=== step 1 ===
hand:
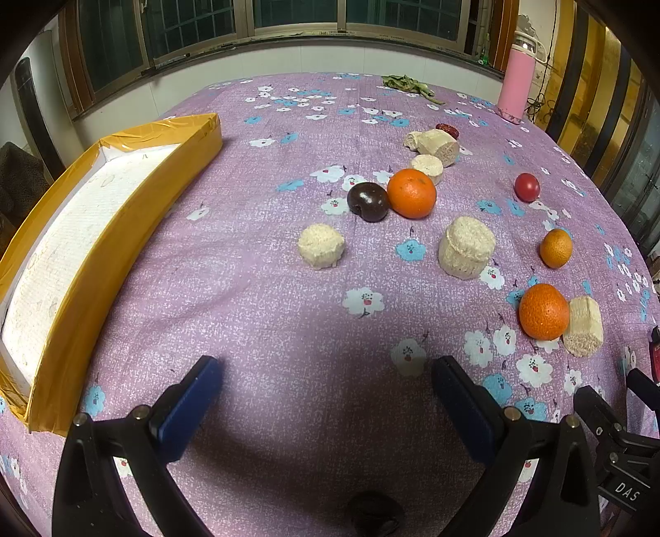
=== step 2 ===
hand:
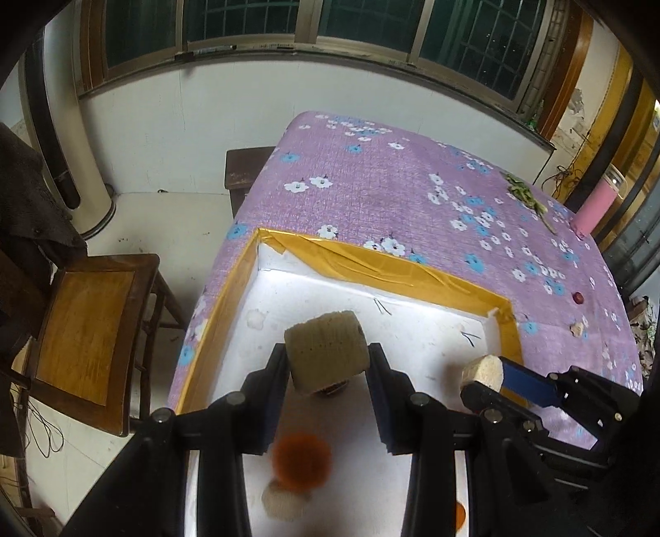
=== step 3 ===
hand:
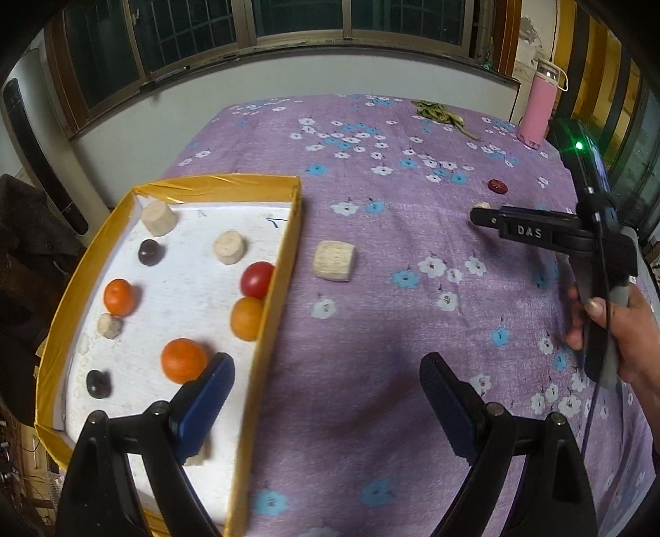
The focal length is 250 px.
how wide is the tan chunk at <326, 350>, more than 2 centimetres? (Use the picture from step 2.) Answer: yes
